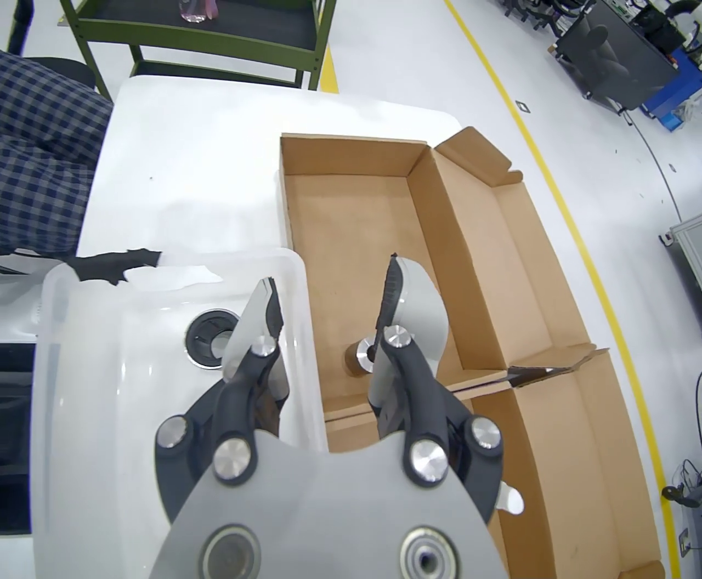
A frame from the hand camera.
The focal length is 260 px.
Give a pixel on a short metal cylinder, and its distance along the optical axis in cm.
(359,356), 26.0 cm
